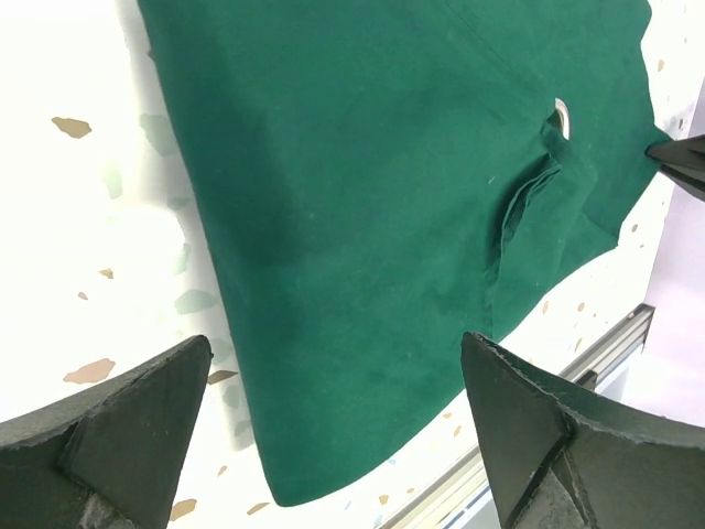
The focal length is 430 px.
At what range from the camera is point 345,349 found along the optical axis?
0.711 feet

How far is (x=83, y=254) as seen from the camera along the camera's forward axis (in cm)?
18.0

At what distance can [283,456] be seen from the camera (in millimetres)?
228

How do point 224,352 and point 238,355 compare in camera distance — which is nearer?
point 238,355

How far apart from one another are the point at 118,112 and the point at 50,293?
0.08 metres

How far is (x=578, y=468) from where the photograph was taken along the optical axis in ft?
0.24

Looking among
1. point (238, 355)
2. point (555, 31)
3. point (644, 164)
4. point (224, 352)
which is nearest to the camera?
point (238, 355)

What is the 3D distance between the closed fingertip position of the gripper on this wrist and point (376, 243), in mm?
76

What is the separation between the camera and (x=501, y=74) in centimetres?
24.1

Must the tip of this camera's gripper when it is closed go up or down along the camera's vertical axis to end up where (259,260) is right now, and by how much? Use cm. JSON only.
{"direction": "up", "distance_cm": 2.8}

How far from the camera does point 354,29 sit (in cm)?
18.5

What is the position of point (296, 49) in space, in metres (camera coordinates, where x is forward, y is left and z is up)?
(0.167, 0.025, 0.086)

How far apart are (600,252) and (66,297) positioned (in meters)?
0.51

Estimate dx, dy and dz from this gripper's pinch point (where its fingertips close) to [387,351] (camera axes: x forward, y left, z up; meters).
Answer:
(0.090, -0.023, -0.022)

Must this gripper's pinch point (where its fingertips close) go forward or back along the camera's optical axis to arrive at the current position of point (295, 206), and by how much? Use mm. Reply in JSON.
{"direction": "forward", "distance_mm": 27}

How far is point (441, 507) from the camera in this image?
1.572 feet

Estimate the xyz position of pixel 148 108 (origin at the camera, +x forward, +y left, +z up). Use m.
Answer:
(0.177, 0.088, 0.066)

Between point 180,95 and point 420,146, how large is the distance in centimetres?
10.9

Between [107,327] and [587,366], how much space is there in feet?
2.08

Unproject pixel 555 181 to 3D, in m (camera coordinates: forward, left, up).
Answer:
(0.305, -0.140, 0.062)

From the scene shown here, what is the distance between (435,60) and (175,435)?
7.90 inches

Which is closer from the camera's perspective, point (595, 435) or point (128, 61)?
point (595, 435)

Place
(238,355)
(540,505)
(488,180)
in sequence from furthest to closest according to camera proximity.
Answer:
(488,180) → (238,355) → (540,505)

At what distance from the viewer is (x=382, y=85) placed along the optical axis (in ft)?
0.64

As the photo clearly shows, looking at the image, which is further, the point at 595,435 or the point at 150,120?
the point at 150,120

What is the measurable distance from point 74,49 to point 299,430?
19.1cm

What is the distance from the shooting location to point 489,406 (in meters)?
0.12
